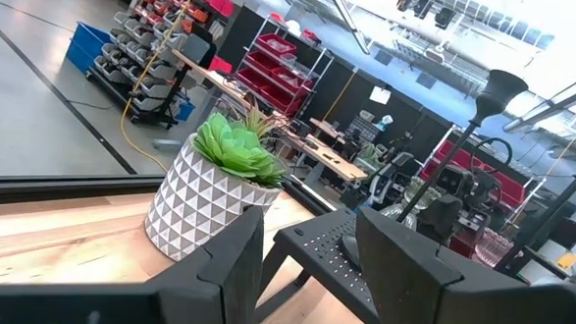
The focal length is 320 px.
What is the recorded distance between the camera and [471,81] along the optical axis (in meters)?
4.061

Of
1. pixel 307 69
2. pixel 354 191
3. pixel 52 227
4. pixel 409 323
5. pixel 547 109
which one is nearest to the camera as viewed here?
pixel 409 323

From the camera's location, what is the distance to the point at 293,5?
197.04 inches

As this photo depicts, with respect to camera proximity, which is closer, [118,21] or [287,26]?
[118,21]

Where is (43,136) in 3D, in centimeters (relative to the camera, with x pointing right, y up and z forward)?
(-144.1, 14.7, 183.5)

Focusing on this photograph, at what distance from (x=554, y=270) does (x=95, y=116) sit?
4505 mm

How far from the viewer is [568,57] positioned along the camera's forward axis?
121.40 inches

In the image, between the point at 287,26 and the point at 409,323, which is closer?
the point at 409,323

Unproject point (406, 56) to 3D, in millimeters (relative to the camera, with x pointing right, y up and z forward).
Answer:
(1664, 1479, 4494)

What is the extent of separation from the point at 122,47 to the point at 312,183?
209.4 cm

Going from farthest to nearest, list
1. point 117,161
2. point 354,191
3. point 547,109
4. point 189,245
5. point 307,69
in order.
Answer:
1. point 307,69
2. point 547,109
3. point 354,191
4. point 117,161
5. point 189,245

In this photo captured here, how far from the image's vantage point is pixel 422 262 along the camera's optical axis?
6.6 centimetres

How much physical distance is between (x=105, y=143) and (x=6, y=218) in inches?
85.82

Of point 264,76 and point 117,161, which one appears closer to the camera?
point 117,161

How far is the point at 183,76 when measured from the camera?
2872 mm

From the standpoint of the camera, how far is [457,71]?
4.100 metres

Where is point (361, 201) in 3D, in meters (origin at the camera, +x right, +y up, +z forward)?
(0.618, -0.335, 2.680)

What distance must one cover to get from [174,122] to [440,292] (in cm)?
333.4

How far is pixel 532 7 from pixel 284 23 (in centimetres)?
307.8

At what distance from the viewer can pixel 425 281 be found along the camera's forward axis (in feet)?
0.209

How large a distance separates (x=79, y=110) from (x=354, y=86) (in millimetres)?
3508

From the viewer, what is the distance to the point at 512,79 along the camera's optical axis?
0.868 ft

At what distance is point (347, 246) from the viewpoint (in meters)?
0.294
